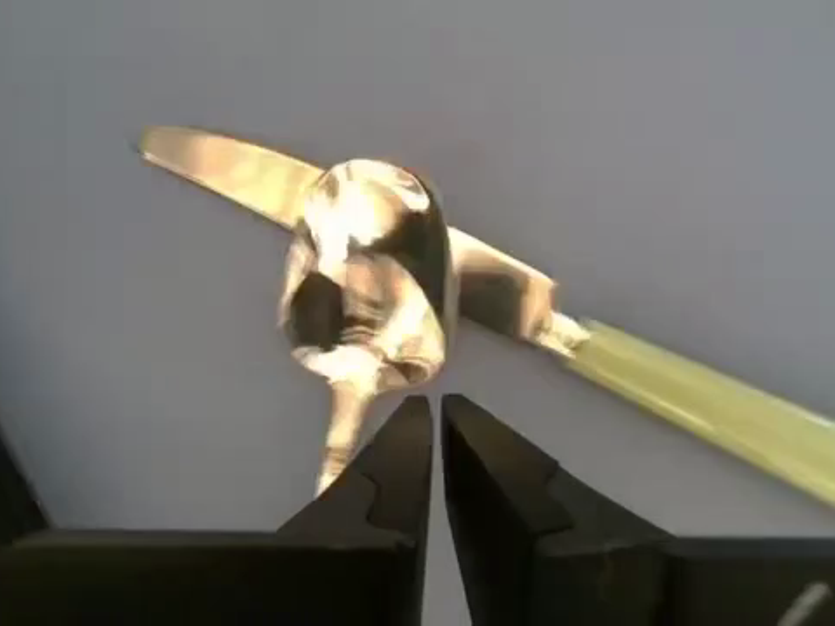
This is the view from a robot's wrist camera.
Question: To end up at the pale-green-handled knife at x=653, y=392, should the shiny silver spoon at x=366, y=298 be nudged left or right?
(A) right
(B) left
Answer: A

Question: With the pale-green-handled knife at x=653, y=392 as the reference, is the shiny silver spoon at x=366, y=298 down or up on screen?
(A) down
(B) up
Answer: B

